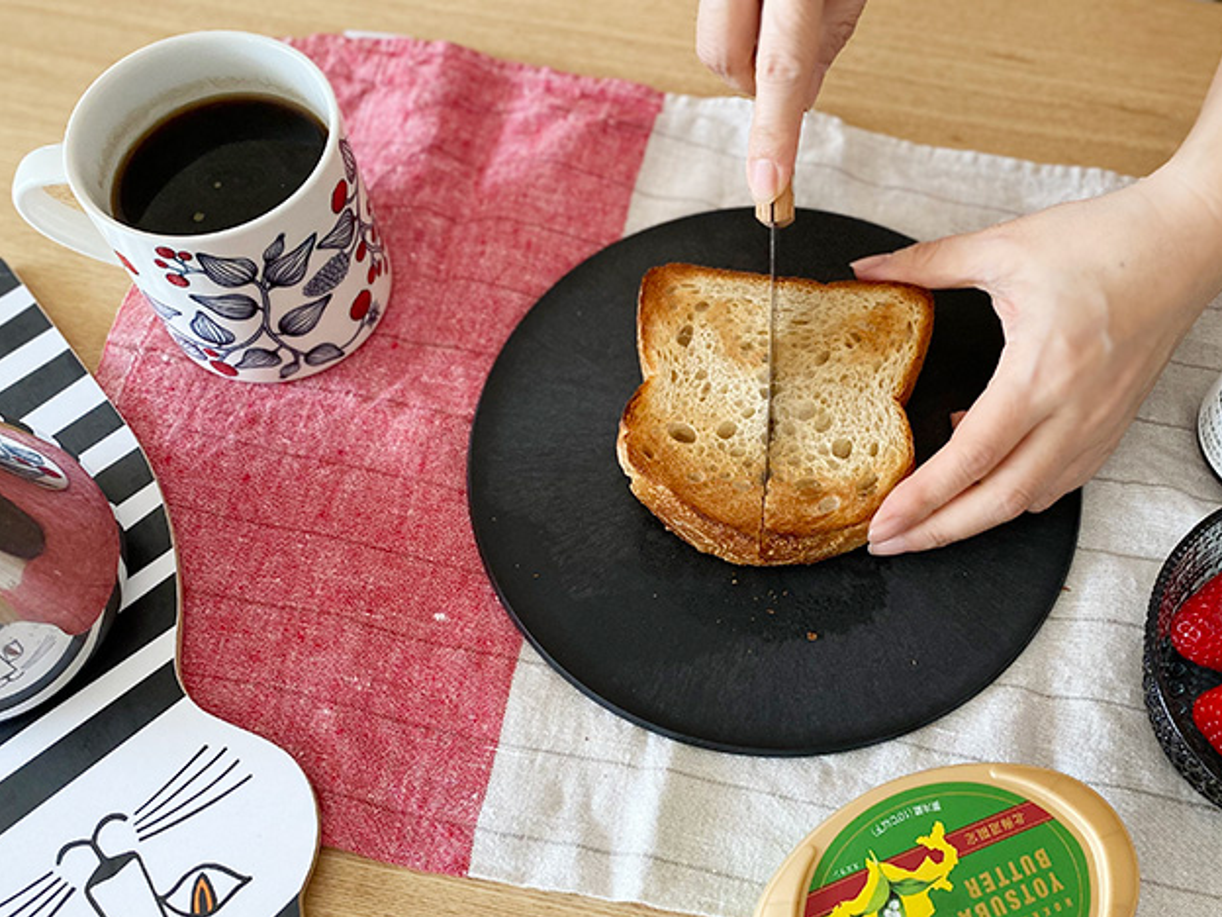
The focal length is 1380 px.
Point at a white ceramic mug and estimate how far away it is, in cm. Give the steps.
Position in the image: (241, 267)
Edges: (93, 83), (355, 345)
Apparent size = sqrt((355 - 93)^2 + (345 - 83)^2) = 371 px
Actual size: about 12.8 cm
Distance = focal length * actual size / apparent size = 1380 * 12.8 / 371 = 47.6 cm
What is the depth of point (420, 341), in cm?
53.4
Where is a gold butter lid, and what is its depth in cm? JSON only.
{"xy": [942, 916], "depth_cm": 41.8}
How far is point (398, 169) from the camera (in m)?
0.566
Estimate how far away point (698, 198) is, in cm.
56.5
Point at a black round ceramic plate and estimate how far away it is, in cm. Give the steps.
Position in the image: (709, 604)
Edges: (486, 386), (997, 675)
Apparent size = sqrt((997 - 486)^2 + (675 - 386)^2) = 587 px
Actual size: about 20.6 cm
Distance = focal length * actual size / apparent size = 1380 * 20.6 / 587 = 48.4 cm
